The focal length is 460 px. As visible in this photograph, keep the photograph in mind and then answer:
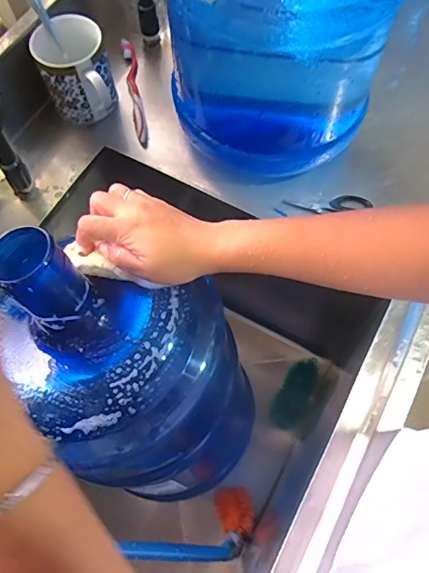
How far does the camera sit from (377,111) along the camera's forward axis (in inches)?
27.85

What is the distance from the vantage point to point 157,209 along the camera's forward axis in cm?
42.1

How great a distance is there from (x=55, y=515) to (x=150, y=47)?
0.705m

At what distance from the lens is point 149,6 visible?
2.152ft

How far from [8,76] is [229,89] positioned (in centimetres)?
29.6

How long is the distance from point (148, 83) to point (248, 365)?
1.716 ft

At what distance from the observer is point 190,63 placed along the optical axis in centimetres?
54.3

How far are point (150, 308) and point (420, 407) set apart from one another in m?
1.187

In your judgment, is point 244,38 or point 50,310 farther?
point 244,38

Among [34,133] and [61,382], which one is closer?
[61,382]

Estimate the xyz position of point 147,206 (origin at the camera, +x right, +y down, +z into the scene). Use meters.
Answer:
(-0.061, -0.072, 0.419)

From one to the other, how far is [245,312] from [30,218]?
17.21 inches

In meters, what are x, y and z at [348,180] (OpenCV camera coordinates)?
(0.189, -0.149, 0.653)

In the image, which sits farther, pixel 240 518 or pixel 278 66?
pixel 240 518

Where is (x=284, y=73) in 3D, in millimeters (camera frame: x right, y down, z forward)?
(83, -250, 548)

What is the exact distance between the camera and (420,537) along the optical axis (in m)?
0.253

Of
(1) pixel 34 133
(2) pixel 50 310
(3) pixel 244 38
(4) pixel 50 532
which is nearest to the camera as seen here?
(4) pixel 50 532

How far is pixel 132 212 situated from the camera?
40.7 cm

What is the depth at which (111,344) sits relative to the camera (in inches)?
15.78

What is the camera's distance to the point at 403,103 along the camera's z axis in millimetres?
709

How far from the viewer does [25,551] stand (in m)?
0.204

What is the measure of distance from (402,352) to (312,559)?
0.758 feet

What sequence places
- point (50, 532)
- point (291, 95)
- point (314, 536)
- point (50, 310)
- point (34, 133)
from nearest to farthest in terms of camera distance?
point (50, 532) < point (50, 310) < point (314, 536) < point (291, 95) < point (34, 133)
